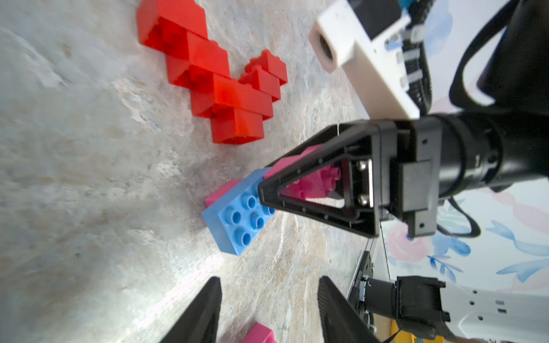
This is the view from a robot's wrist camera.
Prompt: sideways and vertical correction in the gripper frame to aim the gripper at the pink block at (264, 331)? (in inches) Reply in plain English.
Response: Aligning the claw with the pink block at (264, 331) in the gripper's frame takes 0.2 inches left and 4.4 inches down.

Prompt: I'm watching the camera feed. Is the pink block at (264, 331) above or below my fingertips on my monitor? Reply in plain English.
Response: In the photo, the pink block at (264, 331) is below the fingertips.

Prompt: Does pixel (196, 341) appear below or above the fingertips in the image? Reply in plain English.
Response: In the image, pixel (196, 341) is below the fingertips.

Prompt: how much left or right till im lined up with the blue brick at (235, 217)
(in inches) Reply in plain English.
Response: The off-center distance of the blue brick at (235, 217) from the gripper centerline is 0.9 inches left.

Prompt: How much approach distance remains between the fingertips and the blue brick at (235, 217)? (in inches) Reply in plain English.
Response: The forward offset of the blue brick at (235, 217) from the gripper's fingertips along the approach axis is 1.5 inches.

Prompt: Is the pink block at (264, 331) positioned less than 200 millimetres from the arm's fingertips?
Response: yep

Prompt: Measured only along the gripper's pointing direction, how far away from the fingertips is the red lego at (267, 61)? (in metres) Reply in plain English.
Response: The forward distance from the fingertips along the gripper's pointing direction to the red lego at (267, 61) is 0.139 metres.

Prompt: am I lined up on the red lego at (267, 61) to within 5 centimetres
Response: nope

